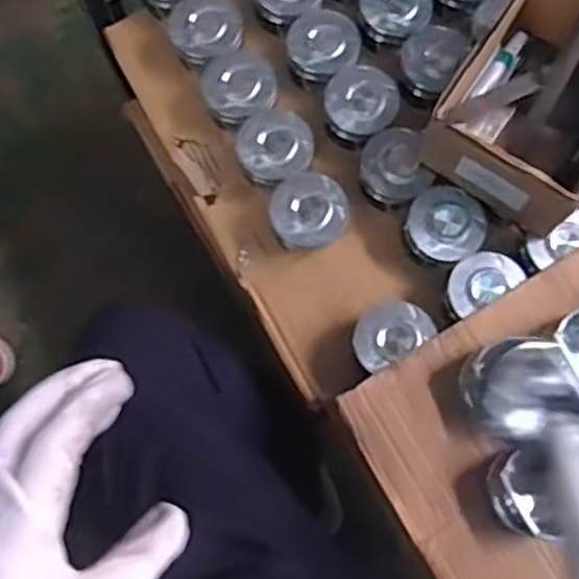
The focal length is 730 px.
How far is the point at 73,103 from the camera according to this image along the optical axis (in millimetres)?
1151

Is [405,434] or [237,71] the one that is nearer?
[405,434]

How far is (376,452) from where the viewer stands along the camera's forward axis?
643mm

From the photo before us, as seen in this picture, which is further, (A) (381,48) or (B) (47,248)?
(B) (47,248)

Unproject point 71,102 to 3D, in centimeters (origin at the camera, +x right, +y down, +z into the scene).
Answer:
(-34.5, -29.6, 115.4)

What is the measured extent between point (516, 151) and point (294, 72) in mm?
247

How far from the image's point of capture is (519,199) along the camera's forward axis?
0.644 m

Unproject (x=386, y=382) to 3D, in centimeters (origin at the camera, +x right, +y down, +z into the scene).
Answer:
(8.7, 8.2, 65.3)

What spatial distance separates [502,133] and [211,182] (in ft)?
0.981

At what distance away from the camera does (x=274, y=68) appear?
0.764m

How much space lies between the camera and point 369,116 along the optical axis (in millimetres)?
718

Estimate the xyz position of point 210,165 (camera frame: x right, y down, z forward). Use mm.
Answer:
(-83, -131, 766)

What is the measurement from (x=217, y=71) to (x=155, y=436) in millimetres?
369

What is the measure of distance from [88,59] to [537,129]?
764mm

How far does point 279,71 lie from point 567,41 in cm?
28.9

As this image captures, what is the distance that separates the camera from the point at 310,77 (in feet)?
2.489

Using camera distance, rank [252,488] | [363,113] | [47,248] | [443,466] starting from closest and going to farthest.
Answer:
[252,488] < [443,466] < [363,113] < [47,248]

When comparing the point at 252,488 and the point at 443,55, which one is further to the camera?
the point at 443,55

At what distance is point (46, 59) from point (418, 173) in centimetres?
73.9

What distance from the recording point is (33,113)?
3.820 feet

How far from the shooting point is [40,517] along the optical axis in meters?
0.302

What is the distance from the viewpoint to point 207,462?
1.858 feet

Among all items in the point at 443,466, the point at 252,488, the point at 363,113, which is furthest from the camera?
the point at 363,113
